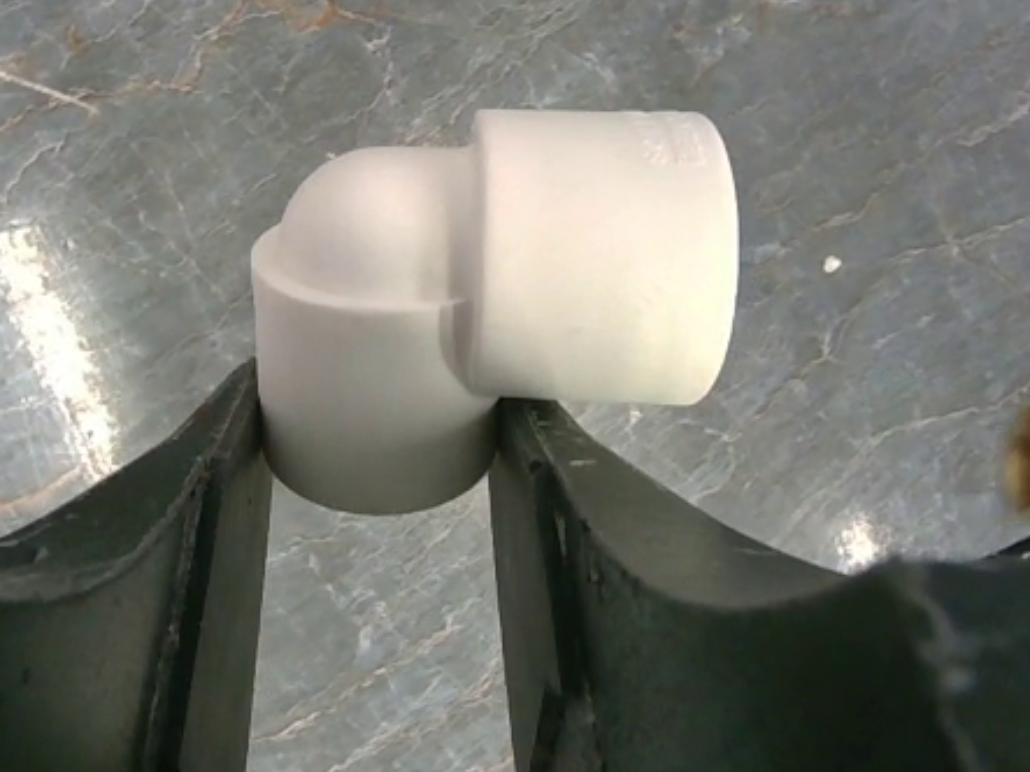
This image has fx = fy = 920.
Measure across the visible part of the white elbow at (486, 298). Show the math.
True size ≈ 6.6 cm
Endpoints: (258, 371), (737, 220)
Size in pixels = sqrt((737 - 258)^2 + (371 - 220)^2) = 502 px
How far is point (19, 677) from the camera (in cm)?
4.9
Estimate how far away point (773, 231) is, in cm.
34.2
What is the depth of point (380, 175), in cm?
12.0
